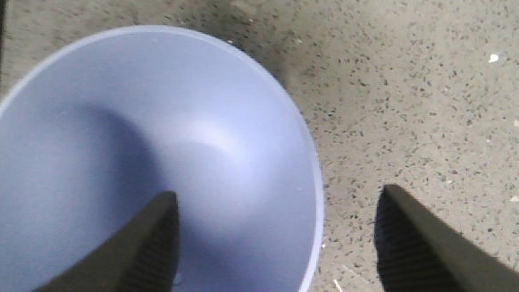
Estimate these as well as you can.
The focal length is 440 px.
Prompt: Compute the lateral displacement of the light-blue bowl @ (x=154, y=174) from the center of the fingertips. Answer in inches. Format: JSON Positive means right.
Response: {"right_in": -2.7}

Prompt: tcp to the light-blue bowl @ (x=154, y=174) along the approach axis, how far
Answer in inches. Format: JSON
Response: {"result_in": 4.6}

